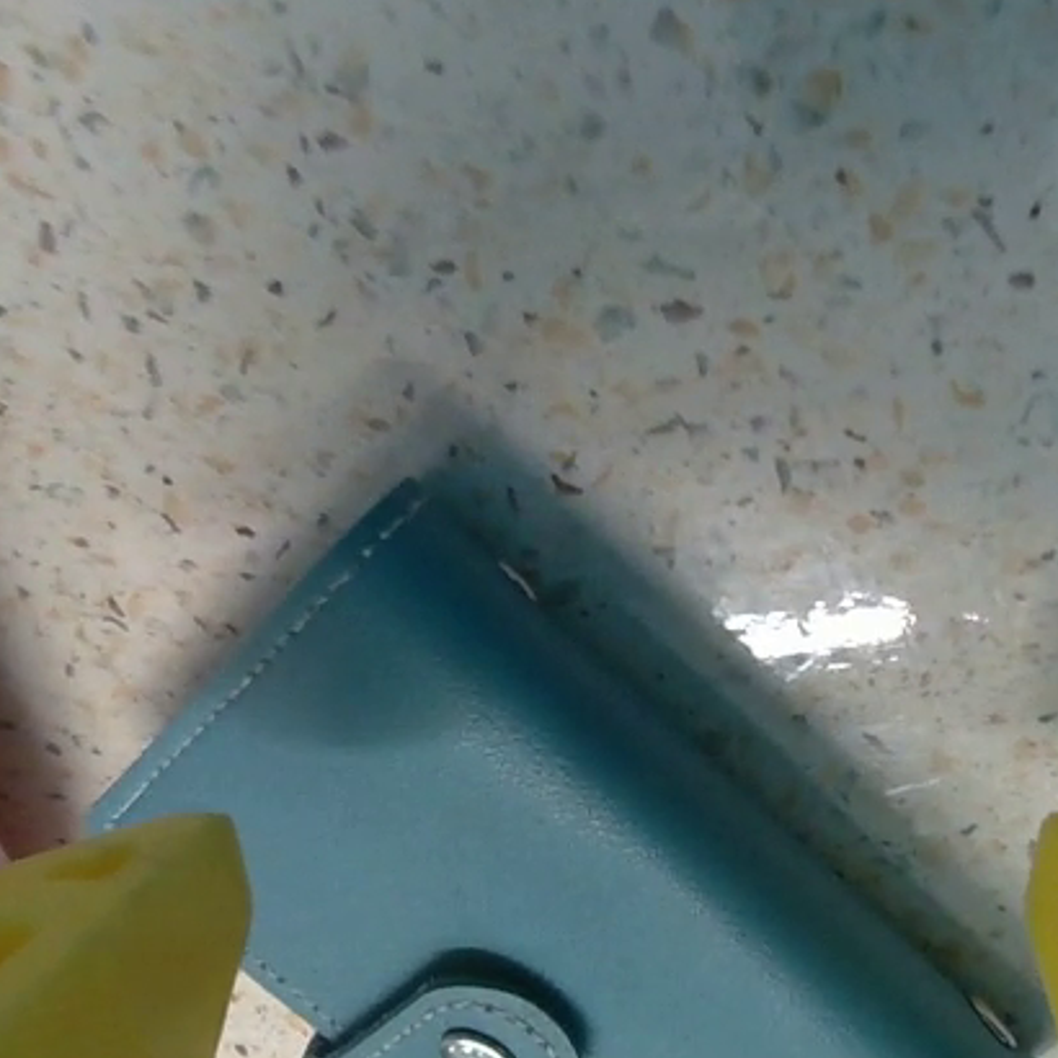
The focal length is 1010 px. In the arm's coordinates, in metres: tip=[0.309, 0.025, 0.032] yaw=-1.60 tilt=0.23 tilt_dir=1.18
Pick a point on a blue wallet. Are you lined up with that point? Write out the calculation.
Blue wallet: at (522, 896)
Spot straight below the gripper: (659, 782)
Offset right in the image ≈ -0.016 m
Offset up in the image ≈ -0.015 m
Image right, in the arm's axes = (cos(yaw), sin(yaw)) = (cos(-1.60), sin(-1.60)) = (-0.029, -1.000)
Image up, in the arm's axes = (-sin(yaw), cos(yaw)) = (1.000, -0.029)
Move = offset right × image right + offset up × image up = -0.016 × (-0.029, -1.000) + (-0.015) × (1.000, -0.029) = (-0.015, 0.016) m
Target = tip + move = (0.309, 0.025) + (-0.015, 0.016) = (0.294, 0.041) m
Distance to move = √((-0.015)² + 0.016²) = 0.022 m
Lined up (within 0.02 m)? 0.022 ≥ 0.02, so no
